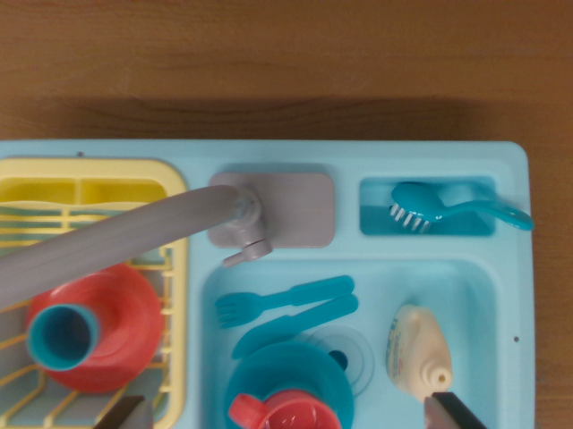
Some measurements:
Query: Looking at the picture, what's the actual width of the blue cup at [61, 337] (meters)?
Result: 0.044m
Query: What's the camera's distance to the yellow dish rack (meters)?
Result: 0.381m
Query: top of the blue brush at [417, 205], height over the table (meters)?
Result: 0.126m
